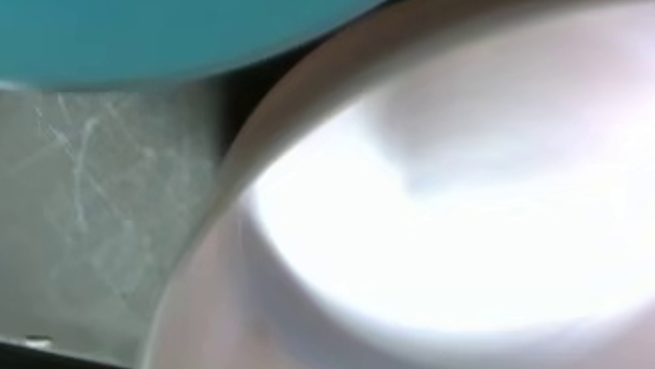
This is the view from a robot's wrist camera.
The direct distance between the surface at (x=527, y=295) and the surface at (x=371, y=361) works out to 3.7 centimetres.
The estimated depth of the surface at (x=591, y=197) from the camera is 13.7 centimetres.
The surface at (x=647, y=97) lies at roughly 12.3 centimetres from the camera.
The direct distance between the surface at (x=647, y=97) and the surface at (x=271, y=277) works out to 7.5 centimetres.
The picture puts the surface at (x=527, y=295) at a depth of 15.0 centimetres.
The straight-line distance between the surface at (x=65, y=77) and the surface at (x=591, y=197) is 10.4 centimetres.
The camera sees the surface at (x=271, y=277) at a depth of 13.6 centimetres.
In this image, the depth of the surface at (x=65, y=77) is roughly 7.0 centimetres.
